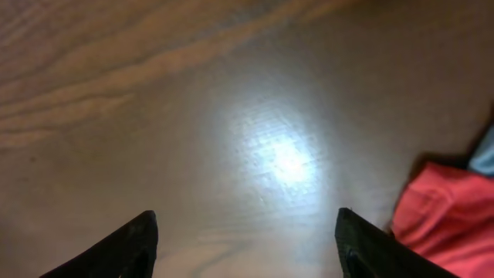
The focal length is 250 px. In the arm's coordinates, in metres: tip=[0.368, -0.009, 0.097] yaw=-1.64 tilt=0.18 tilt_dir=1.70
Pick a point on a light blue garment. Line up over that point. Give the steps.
Light blue garment: pixel (481, 164)
Where the gripper would land: (271, 121)
Gap right in the picture ≈ 0.139 m
Gap up in the picture ≈ -0.014 m
Picture right, in the arm's axes = (cos(yaw), sin(yaw)) = (cos(-1.64), sin(-1.64)) = (-0.069, -0.998)
Picture up, in the arm's axes = (-sin(yaw), cos(yaw)) = (0.998, -0.069)
Move = gap right × picture right + gap up × picture up = 0.139 × (-0.069, -0.998) + (-0.014) × (0.998, -0.069) = (-0.024, -0.138) m
New position = tip + move = (0.368, -0.009) + (-0.024, -0.138) = (0.344, -0.147) m
Length of the move = √((-0.024)² + (-0.138)²) = 0.140 m
Lined up before moving (within 0.02 m)? 0.140 ≥ 0.02, so no
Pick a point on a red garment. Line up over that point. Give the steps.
Red garment: pixel (443, 218)
Where the gripper would land: (271, 121)
Gap right in the picture ≈ 0.130 m
Gap up in the picture ≈ -0.060 m
Picture right, in the arm's axes = (cos(yaw), sin(yaw)) = (cos(-1.64), sin(-1.64)) = (-0.069, -0.998)
Picture up, in the arm's axes = (-sin(yaw), cos(yaw)) = (0.998, -0.069)
Move = gap right × picture right + gap up × picture up = 0.130 × (-0.069, -0.998) + (-0.060) × (0.998, -0.069) = (-0.069, -0.126) m
New position = tip + move = (0.368, -0.009) + (-0.069, -0.126) = (0.299, -0.135) m
Length of the move = √((-0.069)² + (-0.126)²) = 0.144 m
Lined up before moving (within 0.02 m)? 0.144 ≥ 0.02, so no
